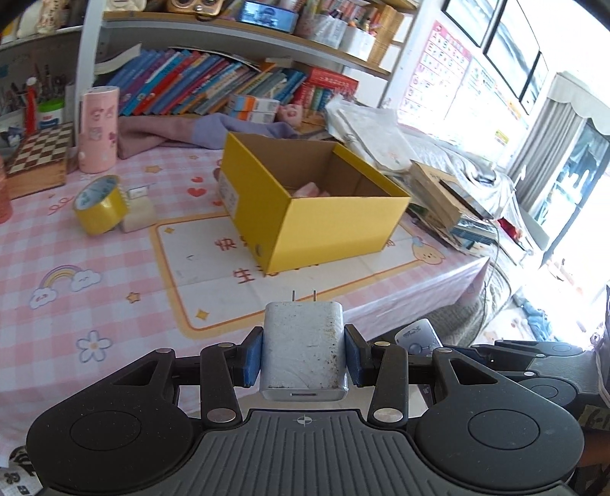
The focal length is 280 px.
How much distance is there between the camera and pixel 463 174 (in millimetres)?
1671

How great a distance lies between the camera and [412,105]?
136.3 cm

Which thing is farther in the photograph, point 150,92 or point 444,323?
point 444,323

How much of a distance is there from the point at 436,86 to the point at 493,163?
1.335 metres

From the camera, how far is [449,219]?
0.608 m

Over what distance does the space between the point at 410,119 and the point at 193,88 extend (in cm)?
126.9

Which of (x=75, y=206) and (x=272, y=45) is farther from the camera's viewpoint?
(x=272, y=45)

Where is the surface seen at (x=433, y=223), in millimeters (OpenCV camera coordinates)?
(323, -102, 669)

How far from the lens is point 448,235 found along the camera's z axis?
0.640 m

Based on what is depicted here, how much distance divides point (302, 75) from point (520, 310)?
2608mm

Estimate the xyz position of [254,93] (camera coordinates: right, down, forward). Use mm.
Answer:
(-156, -511, 738)

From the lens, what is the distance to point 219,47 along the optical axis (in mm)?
673

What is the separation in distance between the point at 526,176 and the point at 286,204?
3944 mm

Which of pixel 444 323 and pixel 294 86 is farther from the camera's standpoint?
pixel 444 323

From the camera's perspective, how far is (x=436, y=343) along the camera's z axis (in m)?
0.202

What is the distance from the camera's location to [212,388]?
0.234 ft

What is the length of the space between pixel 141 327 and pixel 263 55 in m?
0.909

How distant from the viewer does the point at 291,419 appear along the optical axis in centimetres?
6.0

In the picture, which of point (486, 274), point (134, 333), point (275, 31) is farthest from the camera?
point (486, 274)

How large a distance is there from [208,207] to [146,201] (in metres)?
0.114

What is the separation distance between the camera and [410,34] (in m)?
0.699

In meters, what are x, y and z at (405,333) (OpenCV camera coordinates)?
(0.079, 0.056, 0.213)

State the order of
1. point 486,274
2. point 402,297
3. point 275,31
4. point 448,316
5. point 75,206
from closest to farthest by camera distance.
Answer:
point 75,206, point 402,297, point 275,31, point 486,274, point 448,316
